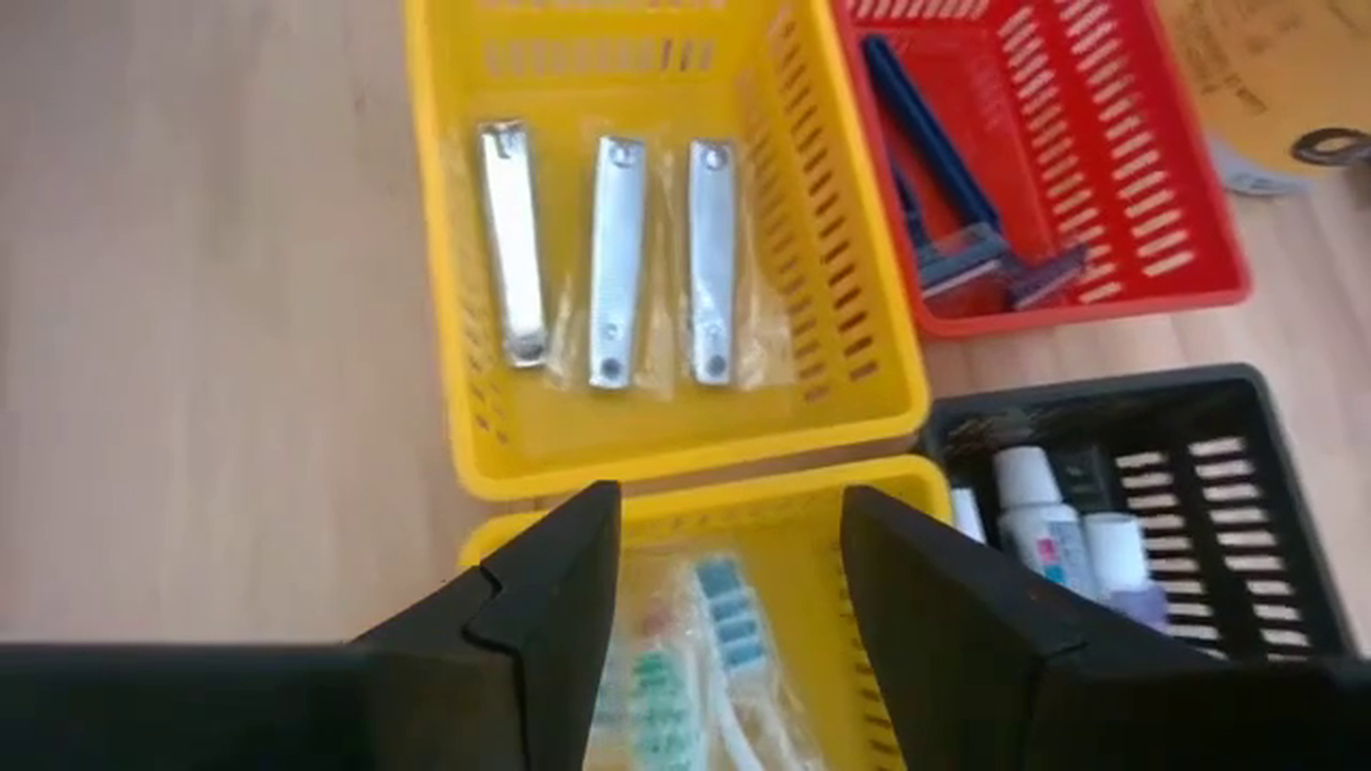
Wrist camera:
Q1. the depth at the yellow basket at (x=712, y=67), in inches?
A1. Close to 9.3 inches.

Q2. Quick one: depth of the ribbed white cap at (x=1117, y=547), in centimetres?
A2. 20.7 centimetres, roughly.

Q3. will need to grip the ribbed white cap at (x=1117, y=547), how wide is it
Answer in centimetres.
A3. That'd be about 1.7 centimetres.

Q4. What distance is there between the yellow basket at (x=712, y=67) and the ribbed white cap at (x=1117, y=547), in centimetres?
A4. About 20.0 centimetres, straight-line.

